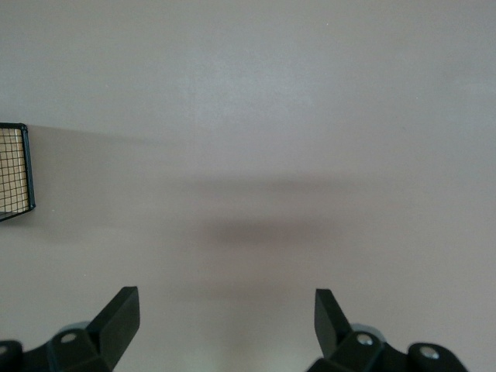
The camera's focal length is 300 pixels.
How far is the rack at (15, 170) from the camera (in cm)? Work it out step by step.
Actual size ≈ 16.3 cm
Opposite edges: (17, 123), (17, 215)
Size in pixels = 215 - 123 = 92 px
Distance = focal length × actual size / size in pixels = 300 × 16.3 / 92 = 53.2 cm
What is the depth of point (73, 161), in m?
0.544
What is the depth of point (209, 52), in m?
0.509
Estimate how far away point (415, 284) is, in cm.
58.4
